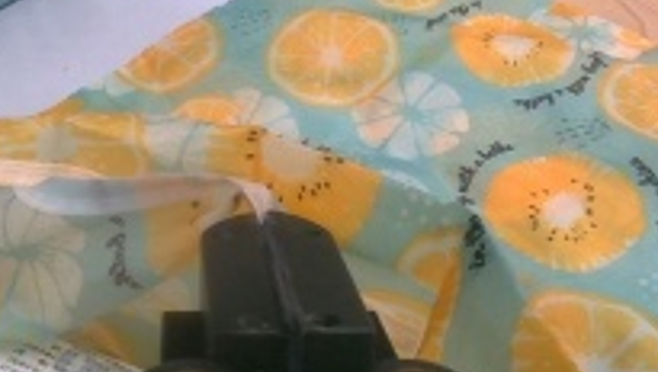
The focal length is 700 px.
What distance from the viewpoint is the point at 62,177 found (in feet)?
0.522

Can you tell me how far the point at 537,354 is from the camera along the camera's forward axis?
8.12 inches

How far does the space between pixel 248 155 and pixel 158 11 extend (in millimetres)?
178

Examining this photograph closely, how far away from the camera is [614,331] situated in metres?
0.216

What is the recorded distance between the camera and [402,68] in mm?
286

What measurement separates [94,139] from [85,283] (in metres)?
0.036

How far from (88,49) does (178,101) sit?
0.061 metres

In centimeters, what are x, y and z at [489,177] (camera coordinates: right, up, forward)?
(5.3, 0.2, 25.4)

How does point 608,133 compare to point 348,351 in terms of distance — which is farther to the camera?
point 608,133

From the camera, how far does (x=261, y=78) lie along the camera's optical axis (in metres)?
0.284

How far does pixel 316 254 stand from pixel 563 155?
0.567 feet

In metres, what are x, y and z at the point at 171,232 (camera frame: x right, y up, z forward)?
(-0.037, -0.011, 0.160)

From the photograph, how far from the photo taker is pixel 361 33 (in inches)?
11.68

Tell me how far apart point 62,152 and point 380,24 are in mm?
168

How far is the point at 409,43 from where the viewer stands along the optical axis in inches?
11.55

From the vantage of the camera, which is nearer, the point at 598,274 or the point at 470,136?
the point at 598,274

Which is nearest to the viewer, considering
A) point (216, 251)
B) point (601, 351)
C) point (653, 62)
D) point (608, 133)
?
point (216, 251)

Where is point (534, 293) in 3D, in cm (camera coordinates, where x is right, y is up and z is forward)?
(6.0, -3.3, 22.3)

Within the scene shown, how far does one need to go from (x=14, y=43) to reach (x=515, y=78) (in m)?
0.216

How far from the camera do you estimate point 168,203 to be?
0.159m

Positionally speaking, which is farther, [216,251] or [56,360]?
[56,360]

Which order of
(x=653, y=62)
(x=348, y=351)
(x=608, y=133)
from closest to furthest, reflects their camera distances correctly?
(x=348, y=351) < (x=608, y=133) < (x=653, y=62)

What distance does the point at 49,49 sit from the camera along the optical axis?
305mm
